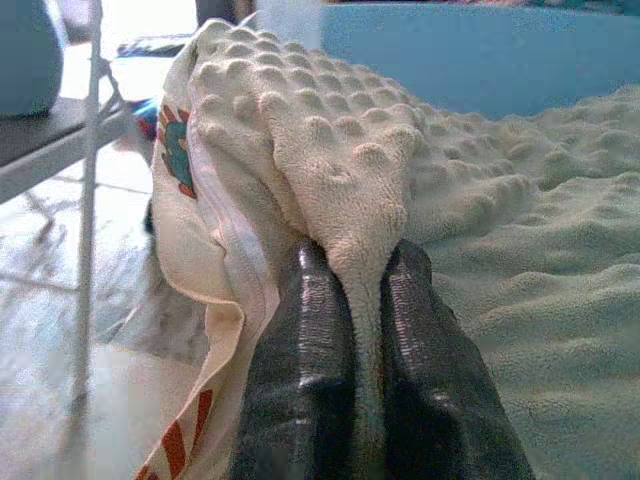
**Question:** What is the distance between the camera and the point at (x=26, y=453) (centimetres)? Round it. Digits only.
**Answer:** 64

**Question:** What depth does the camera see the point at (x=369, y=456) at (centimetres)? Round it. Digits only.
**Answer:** 6

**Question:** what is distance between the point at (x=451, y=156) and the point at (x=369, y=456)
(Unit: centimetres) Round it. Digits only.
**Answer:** 13

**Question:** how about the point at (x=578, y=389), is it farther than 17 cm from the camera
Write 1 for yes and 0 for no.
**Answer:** 0

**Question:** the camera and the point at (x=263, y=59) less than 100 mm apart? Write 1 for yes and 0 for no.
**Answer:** 0

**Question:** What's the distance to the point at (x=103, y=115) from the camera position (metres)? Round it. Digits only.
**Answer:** 0.67

